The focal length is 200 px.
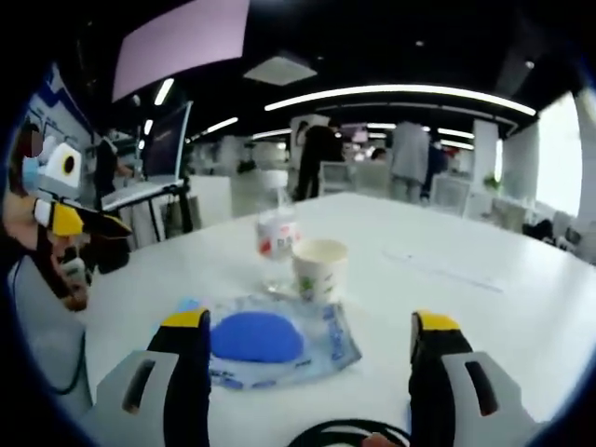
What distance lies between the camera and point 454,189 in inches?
61.96

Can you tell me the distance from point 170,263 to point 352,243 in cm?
41.9

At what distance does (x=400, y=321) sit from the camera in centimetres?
22.3

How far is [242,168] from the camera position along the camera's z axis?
4.956 meters

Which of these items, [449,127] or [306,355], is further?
[449,127]

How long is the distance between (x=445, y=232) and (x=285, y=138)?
196.67 inches

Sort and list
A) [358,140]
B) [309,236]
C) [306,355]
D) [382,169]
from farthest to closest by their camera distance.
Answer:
[358,140]
[382,169]
[309,236]
[306,355]

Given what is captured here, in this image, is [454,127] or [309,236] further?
[454,127]

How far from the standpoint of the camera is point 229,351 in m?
0.169

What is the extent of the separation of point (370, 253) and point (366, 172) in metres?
2.114

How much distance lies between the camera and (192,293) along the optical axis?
10.49 inches

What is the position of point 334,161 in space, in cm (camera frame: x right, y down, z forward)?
(37.2, -89.1, 256.6)

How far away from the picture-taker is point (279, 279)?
290 millimetres

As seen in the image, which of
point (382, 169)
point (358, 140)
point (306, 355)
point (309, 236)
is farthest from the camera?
point (358, 140)

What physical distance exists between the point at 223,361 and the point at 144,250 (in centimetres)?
41.5

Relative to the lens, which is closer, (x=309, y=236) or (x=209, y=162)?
(x=309, y=236)

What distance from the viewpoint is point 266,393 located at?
135mm

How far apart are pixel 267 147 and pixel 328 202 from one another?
465.3 centimetres

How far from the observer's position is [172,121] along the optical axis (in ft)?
1.560

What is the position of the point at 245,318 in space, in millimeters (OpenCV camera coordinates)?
(-77, 114, 217)

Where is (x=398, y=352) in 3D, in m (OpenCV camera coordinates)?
(0.104, 0.144, 0.176)

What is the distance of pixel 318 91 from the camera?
3.638 m

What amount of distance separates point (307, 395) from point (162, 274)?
1.104 feet
